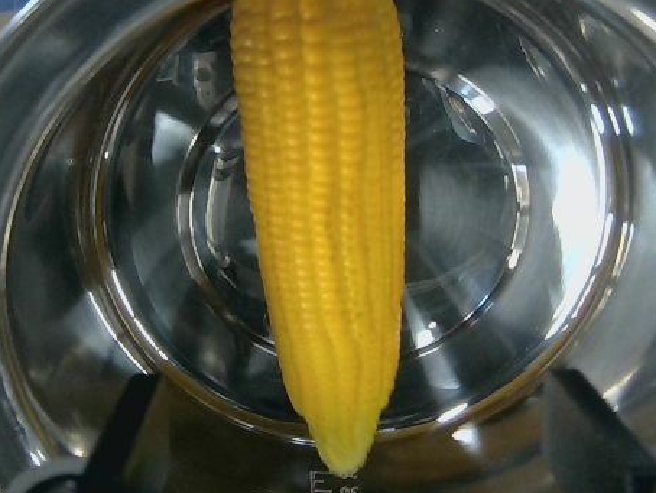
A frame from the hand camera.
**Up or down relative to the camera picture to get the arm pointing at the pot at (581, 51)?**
Up

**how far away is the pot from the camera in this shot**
21.3 cm

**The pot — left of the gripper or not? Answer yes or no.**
No

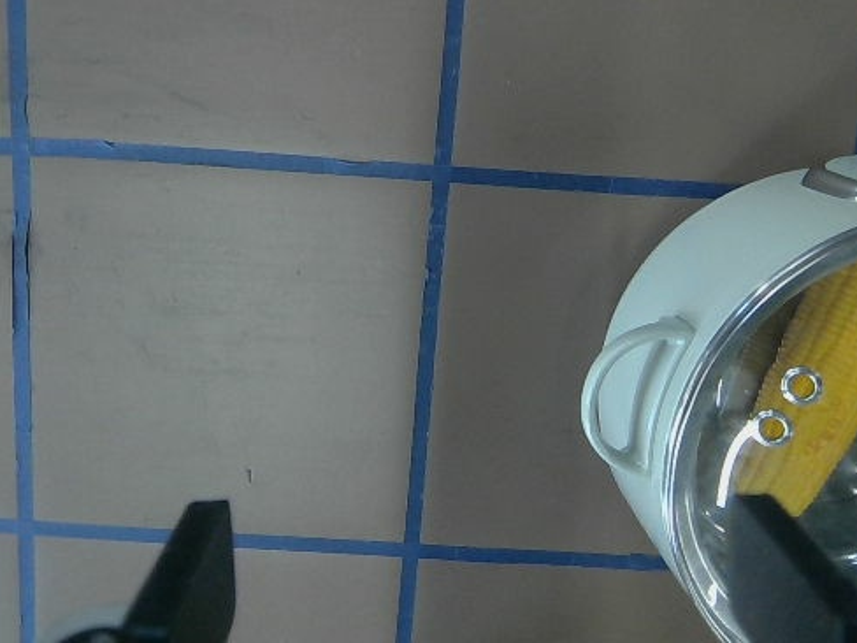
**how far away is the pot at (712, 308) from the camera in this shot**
35.7 cm

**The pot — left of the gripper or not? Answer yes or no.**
No

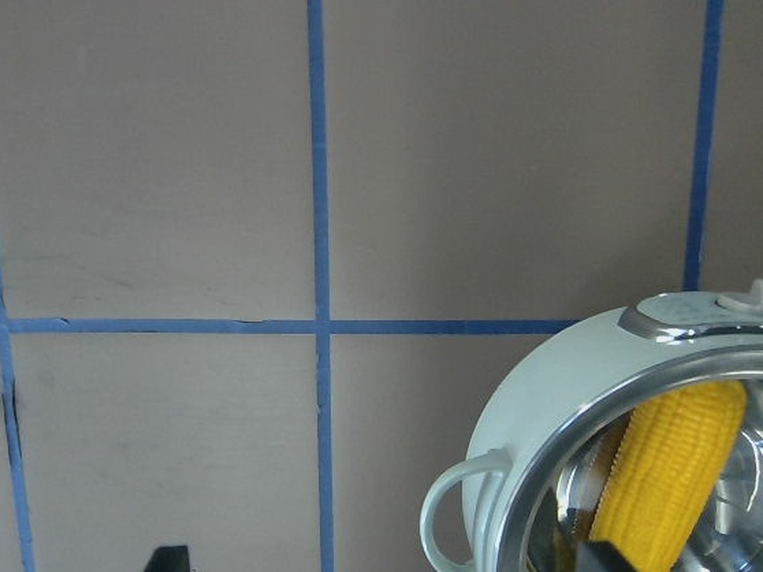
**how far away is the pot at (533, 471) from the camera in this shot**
30.3 cm

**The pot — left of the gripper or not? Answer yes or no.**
No

